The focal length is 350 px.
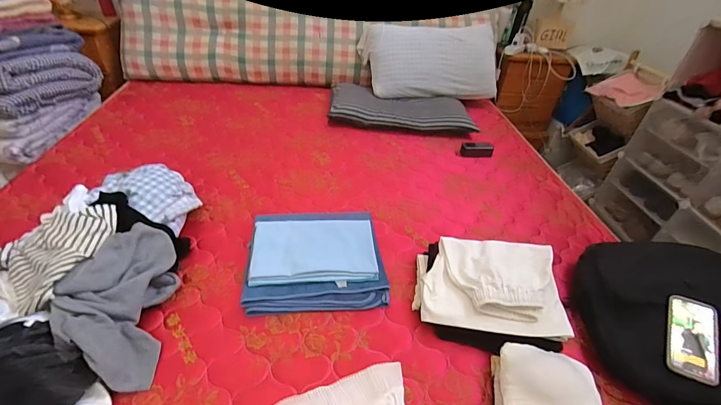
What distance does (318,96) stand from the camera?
6.063 ft

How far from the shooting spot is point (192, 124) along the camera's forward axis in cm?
153.1

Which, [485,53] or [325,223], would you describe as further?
[485,53]

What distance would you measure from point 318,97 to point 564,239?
1.32 m

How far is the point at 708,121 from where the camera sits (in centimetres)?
135.2

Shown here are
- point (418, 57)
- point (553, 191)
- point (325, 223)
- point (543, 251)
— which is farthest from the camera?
point (418, 57)

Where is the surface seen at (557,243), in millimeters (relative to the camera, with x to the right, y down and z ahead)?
(628, 129, 1111)

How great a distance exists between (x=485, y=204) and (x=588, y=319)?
524mm

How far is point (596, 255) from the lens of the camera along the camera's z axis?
2.985 feet

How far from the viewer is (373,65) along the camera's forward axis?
174.5cm

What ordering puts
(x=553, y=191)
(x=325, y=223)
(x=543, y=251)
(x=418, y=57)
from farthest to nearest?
(x=418, y=57), (x=553, y=191), (x=325, y=223), (x=543, y=251)

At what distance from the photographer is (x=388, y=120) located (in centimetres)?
158.1

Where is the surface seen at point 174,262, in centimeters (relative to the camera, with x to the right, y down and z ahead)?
(-45.6, 14.7, 85.6)

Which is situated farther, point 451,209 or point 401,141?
point 401,141

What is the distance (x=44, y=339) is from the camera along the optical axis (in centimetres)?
63.7

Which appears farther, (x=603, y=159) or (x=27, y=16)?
(x=603, y=159)

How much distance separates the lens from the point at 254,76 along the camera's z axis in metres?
1.84

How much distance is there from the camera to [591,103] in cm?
193.8

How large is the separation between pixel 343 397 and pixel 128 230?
64.5 centimetres

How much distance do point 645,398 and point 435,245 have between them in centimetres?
53.3

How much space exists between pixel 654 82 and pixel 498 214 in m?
1.23

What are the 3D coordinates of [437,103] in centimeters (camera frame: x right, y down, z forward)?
(38.7, -50.1, 176.0)

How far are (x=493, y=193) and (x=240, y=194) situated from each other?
92.6cm
